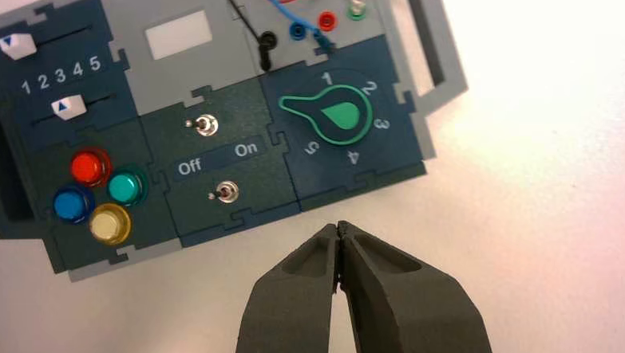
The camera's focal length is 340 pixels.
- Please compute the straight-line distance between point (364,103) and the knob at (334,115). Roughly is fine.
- Taking depth into account, point (364,103) and the knob at (334,115) are 23 mm apart.
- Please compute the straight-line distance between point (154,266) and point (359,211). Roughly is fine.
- Taking depth into account, point (154,266) and point (359,211) are 226 mm apart.
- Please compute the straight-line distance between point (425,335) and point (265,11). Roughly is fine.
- Taking depth into account, point (425,335) and point (265,11) are 249 mm apart.
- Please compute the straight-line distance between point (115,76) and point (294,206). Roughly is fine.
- Taking depth into account, point (115,76) and point (294,206) are 173 mm apart.
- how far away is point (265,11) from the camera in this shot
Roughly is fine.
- In this image, the depth of point (265,11) is roughly 254 mm.
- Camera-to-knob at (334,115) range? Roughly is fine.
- The z-distance from the camera to the knob at (334,115) is 235 mm.
